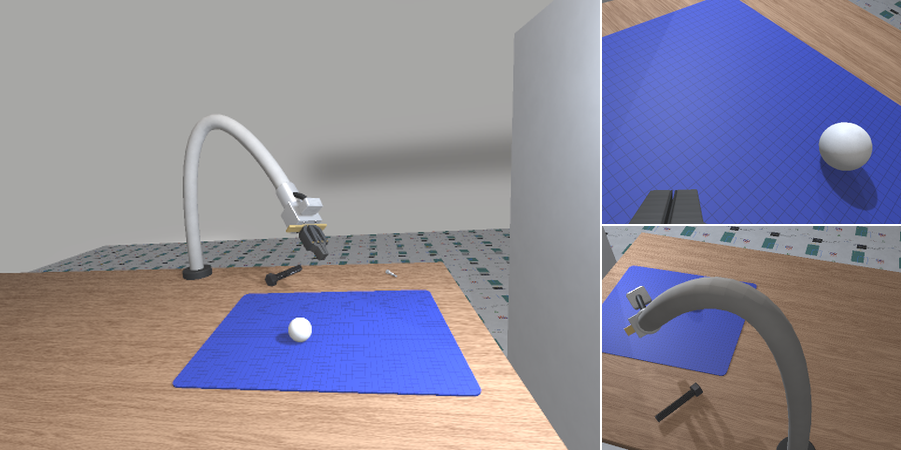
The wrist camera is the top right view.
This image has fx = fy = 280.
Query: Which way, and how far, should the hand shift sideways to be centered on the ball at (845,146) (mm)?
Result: Just about 128 mm to the right.
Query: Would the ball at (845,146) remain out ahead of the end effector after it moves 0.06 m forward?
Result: Yes.
